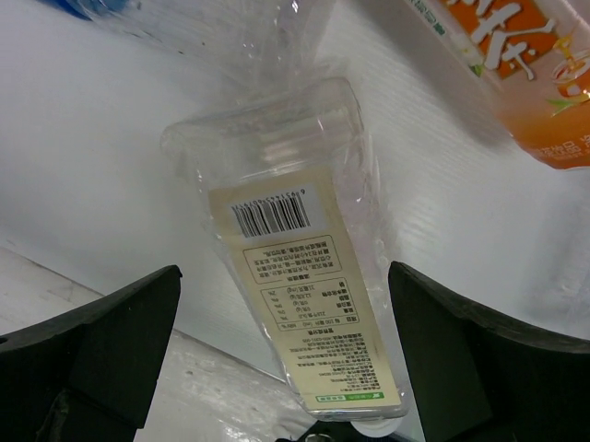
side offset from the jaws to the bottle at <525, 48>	8.0cm right.
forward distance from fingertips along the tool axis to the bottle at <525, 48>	3.8cm.
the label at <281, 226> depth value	13.8cm.
